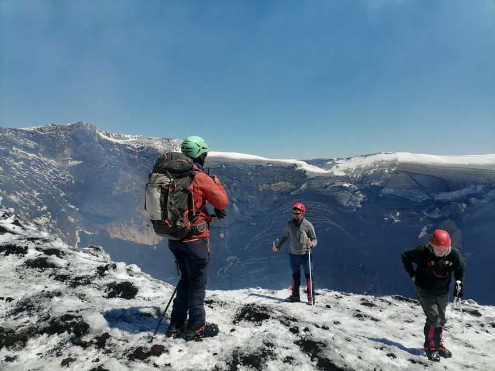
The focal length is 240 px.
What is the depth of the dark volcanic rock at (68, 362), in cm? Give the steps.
Edge pixels: (60, 364), (75, 359)
Physical size ≈ 19.4 cm
Apparent size = sqrt((75 - 60)^2 + (364 - 359)^2) = 16 px
Distance = focal length * physical size / apparent size = 240 * 19.4 / 16 = 291.0 cm
